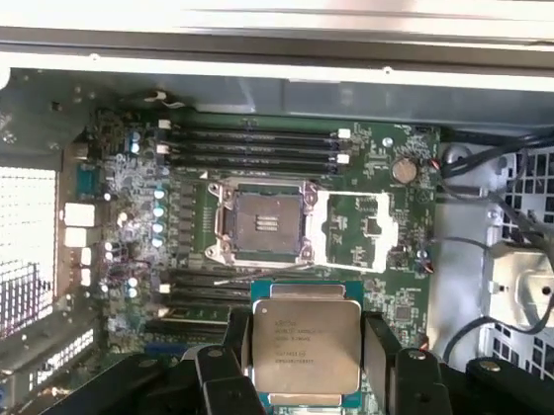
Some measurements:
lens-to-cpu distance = 6.1 inches
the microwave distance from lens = not in the image
